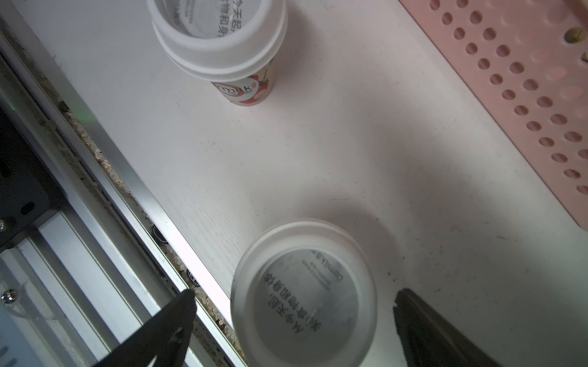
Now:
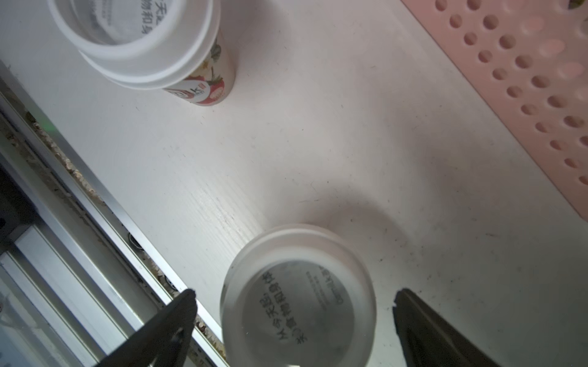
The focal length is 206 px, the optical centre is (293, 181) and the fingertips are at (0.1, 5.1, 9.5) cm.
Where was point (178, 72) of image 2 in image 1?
[245, 70]
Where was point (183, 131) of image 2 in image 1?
[221, 128]
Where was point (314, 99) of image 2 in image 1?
[343, 106]
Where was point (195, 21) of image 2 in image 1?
[269, 27]
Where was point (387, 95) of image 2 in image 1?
[408, 107]
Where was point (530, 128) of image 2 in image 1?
[533, 142]
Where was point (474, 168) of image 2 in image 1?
[484, 176]
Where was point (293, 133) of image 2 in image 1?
[324, 136]
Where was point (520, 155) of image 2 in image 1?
[523, 166]
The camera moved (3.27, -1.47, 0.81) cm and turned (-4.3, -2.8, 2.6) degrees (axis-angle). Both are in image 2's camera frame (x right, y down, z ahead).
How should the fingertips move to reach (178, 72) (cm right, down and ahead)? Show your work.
Same point in image 1: (245, 70)
Lens distortion: small
With the camera's turn undone = (245, 70) rotated by (4.3, 2.8, -2.6) degrees = (248, 53)
Parallax in x = 248 - 178 = 70 px
Pixels from centre = 248 - 293 = -45 px
Depth = (focal length * move right - pixels from centre * move ahead) / parallax = (206 * 3.27 - (-45) * 0.81) / 70 = (673.62 - (-36.45)) / 70 = 710.07 / 70 = 10.1 cm
Right of the camera ~ -5.7 cm
Down from the camera ~ -5.0 cm
From the fingertips = (right, down, depth) - fingertips = (-5.7, -5.0, 10.1) - (0.1, 5.1, 9.5) = (-5.8, -10.1, 0.6) cm
If I closed now, would that point be between the fingertips? no
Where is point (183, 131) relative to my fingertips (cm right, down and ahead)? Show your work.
Same point in image 1: (221, 128)
Lens distortion: small
With the camera's turn undone = (221, 128) rotated by (4.3, 2.8, -2.6) degrees = (228, 115)
Parallax in x = 228 - 183 = 45 px
Pixels from centre = 228 - 293 = -65 px
Depth = (focal length * move right - pixels from centre * move ahead) / parallax = (206 * 3.27 - (-65) * 0.81) / 45 = (673.62 - (-52.65)) / 45 = 726.27 / 45 = 16.1 cm
Right of the camera ~ -8.6 cm
Down from the camera ~ -3.7 cm
From the fingertips = (right, down, depth) - fingertips = (-8.6, -3.7, 16.1) - (0.1, 5.1, 9.5) = (-8.7, -8.8, 6.6) cm
If I closed now, would that point be between the fingertips? no
